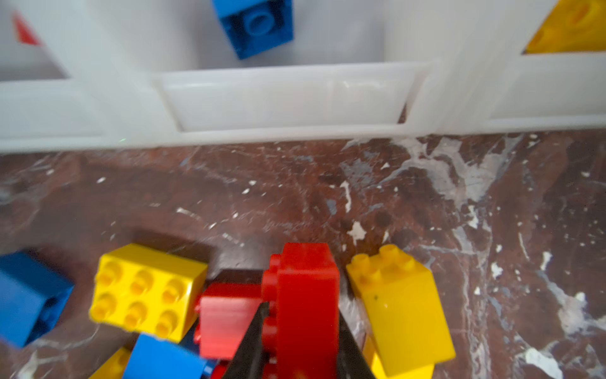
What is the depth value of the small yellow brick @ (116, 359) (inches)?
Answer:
~4.8 in
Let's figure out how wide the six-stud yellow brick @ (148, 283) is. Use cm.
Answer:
~4.8 cm
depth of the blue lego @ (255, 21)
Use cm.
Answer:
~9.7 cm
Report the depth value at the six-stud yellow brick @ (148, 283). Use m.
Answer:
~0.106 m
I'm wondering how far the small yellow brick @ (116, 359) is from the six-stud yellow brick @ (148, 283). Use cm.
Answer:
~5.8 cm
